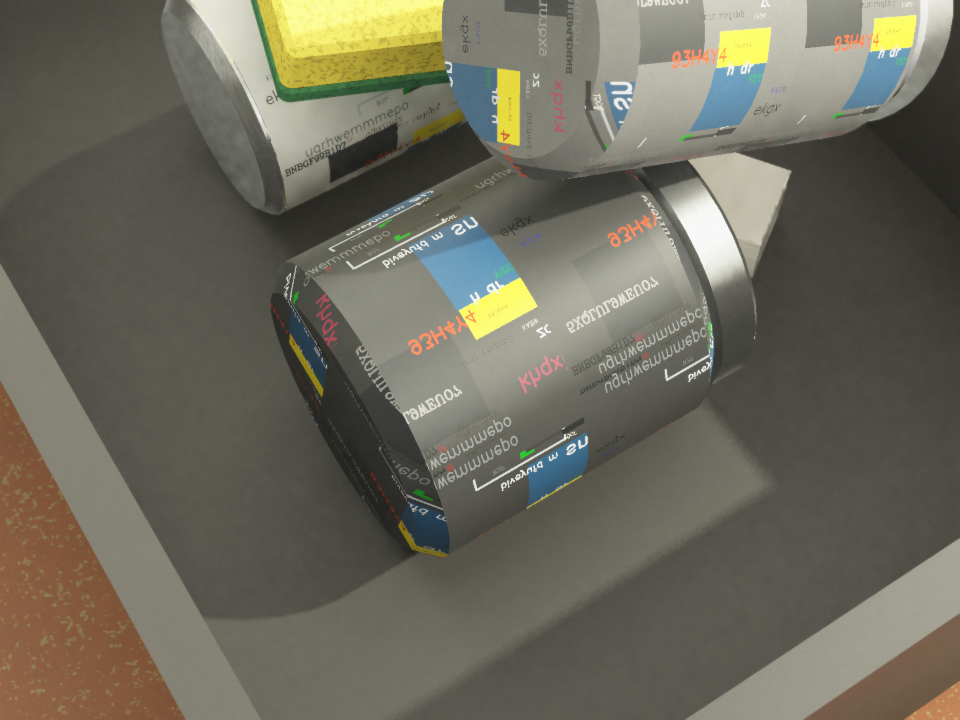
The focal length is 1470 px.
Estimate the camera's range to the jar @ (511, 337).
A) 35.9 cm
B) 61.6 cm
A
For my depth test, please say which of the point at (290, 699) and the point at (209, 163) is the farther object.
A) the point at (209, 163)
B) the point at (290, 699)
A
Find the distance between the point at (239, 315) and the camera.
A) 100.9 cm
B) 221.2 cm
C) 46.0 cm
C
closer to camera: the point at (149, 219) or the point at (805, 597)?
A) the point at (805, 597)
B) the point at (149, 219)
A
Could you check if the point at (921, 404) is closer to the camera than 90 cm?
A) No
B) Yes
B
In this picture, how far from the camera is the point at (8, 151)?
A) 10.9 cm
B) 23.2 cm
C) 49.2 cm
C
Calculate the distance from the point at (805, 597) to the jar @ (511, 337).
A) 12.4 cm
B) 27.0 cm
A
